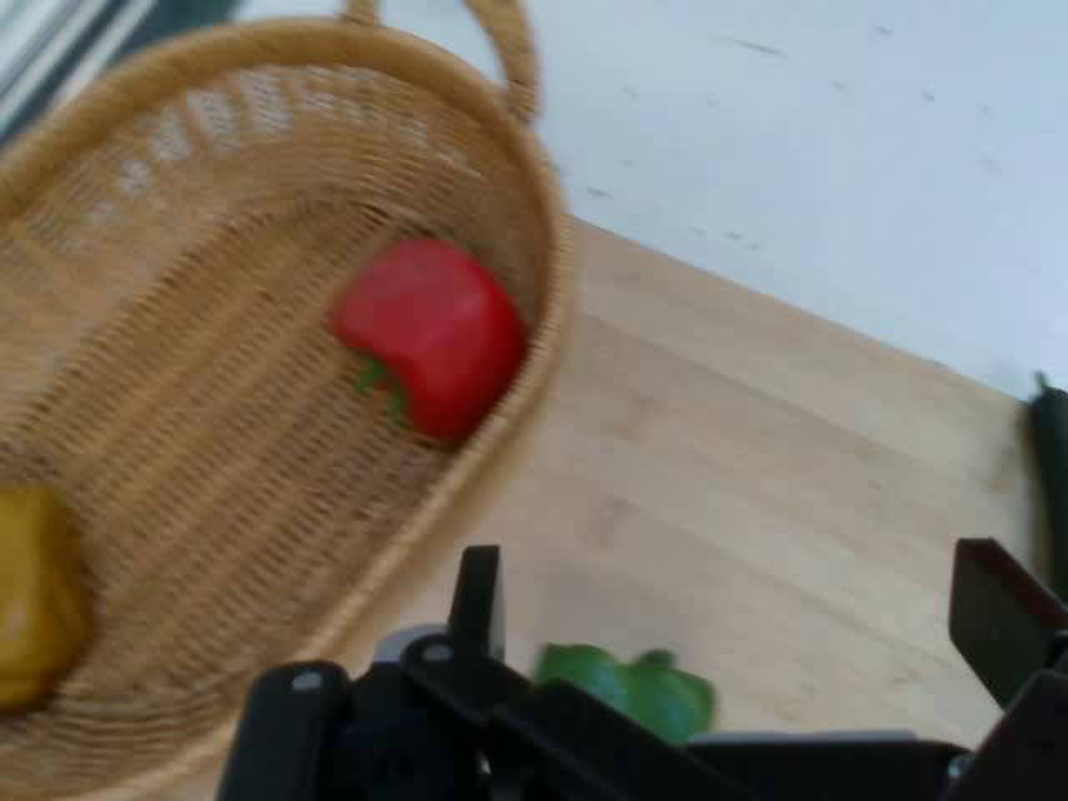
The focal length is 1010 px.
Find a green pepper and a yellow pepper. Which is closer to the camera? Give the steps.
Green pepper: pixel (634, 688), depth ~ 33.2 cm
Yellow pepper: pixel (34, 591), depth ~ 38.6 cm
Depths: 33.2 < 38.6
Closer to the camera: green pepper
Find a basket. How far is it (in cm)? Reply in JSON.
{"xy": [534, 251], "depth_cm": 41.6}
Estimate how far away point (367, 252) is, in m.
0.48
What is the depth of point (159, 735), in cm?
38.5
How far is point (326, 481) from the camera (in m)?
0.43
